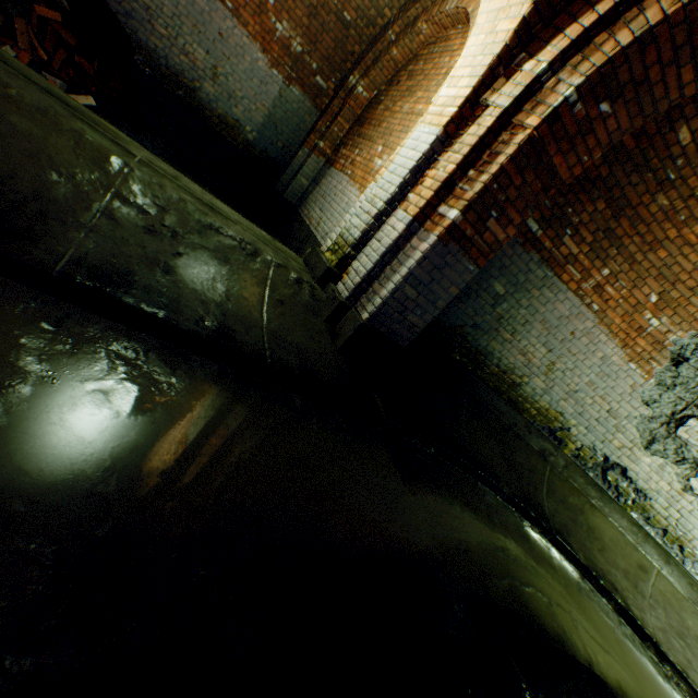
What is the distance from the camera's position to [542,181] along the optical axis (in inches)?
123

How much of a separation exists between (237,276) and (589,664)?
4.01 m

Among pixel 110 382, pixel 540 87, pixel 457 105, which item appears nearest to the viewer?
pixel 110 382

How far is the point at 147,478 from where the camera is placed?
4.55 ft

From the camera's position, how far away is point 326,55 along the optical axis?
6.58 metres

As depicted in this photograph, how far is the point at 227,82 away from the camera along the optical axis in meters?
6.45

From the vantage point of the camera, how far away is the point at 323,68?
670cm

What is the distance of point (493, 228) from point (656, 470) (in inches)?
170

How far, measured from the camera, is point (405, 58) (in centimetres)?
607

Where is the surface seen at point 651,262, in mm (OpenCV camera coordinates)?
(3794, -1087, 4375)

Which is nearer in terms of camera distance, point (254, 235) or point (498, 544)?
point (498, 544)

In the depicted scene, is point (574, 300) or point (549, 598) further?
point (574, 300)

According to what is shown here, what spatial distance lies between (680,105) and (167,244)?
4761 millimetres

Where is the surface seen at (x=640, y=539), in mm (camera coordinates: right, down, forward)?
(3974, 2592, 4754)

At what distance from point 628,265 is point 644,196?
2.76 feet

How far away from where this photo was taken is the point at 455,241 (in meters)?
3.21

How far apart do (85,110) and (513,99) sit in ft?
11.5

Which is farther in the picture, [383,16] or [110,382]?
[383,16]

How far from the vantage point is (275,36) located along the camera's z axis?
625 centimetres

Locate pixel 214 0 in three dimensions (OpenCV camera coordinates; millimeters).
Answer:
(-2231, -5772, 5781)

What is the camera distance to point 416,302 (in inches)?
137

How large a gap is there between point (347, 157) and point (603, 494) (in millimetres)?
6772

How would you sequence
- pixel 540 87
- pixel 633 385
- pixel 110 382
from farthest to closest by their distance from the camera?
1. pixel 633 385
2. pixel 540 87
3. pixel 110 382
